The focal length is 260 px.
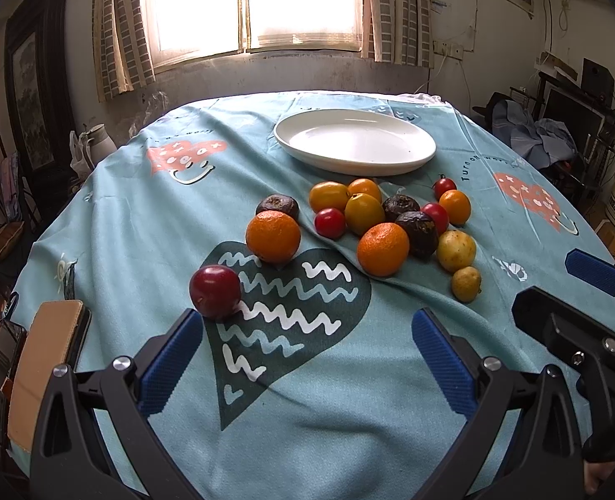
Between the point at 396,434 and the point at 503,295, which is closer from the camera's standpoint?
the point at 396,434

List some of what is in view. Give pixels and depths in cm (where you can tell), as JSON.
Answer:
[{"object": "white jug", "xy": [97, 145], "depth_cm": 69.7}, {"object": "tan phone case", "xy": [43, 368]}, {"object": "dark red plum", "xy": [214, 291], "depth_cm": 16.9}, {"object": "empty white plate", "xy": [355, 141], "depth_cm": 39.4}]

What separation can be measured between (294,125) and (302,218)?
0.788 feet

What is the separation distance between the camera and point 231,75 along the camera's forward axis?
96.2 centimetres

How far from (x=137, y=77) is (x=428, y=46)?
1.337 metres

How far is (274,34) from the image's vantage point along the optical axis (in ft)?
2.775

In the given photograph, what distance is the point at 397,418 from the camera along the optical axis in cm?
12.2

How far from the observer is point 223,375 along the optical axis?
0.152 m

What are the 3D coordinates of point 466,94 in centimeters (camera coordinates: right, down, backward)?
(88.3, -84.1, -100.7)

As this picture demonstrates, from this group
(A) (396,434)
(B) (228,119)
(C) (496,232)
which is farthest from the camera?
(B) (228,119)

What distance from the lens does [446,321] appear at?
0.169 meters

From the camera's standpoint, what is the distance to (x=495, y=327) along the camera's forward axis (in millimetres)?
148

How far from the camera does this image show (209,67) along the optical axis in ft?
3.007

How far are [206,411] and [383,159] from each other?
36.6 cm

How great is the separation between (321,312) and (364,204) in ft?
0.342

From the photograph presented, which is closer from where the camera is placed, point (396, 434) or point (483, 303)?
point (396, 434)

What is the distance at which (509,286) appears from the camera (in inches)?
6.96

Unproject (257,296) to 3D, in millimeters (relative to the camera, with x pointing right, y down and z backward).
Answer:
(-40, 37, -198)
